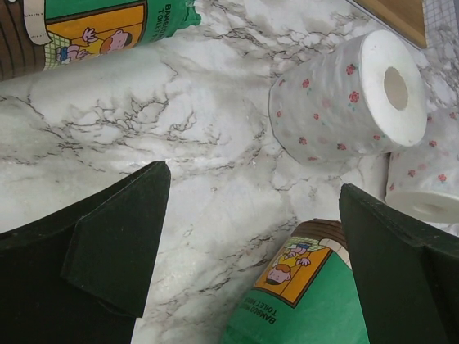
If this photo were flipped left-to-right, would the green roll at (75, 6) be to the left or right of the white roll at (353, 101)?
right
For the white roll at (353, 101) and the green roll at (75, 6) to be equally far from the camera by moving only the green roll at (75, 6), should the green roll at (75, 6) go away from the camera or toward the camera?
away from the camera
If a tape measure were stretched from the white roll at (353, 101) to the green roll at (75, 6), which way would it unroll in the image, right or left?
left
